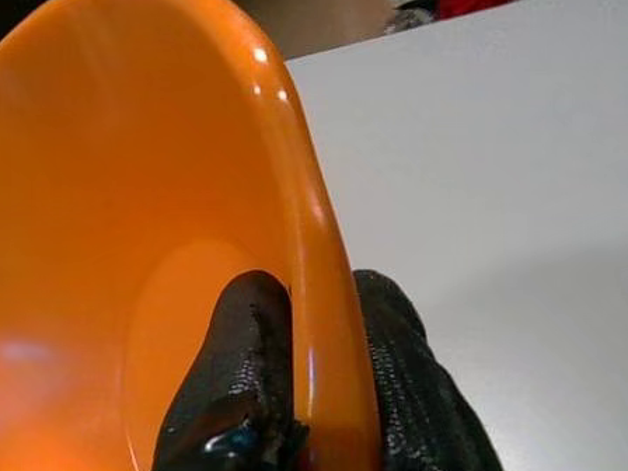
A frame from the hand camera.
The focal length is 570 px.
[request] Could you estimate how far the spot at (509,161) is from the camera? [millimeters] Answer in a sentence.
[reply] The spot at (509,161) appears at a camera distance of 387 millimeters.
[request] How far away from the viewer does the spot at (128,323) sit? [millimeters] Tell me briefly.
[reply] The scene depth at the spot at (128,323) is 179 millimeters.
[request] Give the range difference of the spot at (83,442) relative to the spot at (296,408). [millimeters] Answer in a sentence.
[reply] In this image, the spot at (83,442) is behind the spot at (296,408) by roughly 116 millimeters.
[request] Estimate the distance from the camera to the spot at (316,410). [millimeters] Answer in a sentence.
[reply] The spot at (316,410) has a depth from the camera of 61 millimeters.
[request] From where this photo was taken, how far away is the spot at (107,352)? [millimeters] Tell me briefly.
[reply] The spot at (107,352) is at a depth of 182 millimeters.
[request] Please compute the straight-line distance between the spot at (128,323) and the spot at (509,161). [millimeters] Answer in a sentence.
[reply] The distance separating the spot at (128,323) and the spot at (509,161) is roughly 289 millimeters.
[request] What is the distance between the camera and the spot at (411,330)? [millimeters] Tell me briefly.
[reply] The spot at (411,330) is at a depth of 72 millimeters.
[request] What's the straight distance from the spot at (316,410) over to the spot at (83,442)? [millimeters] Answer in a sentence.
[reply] The spot at (83,442) lies at a distance from the spot at (316,410) of about 147 millimeters.
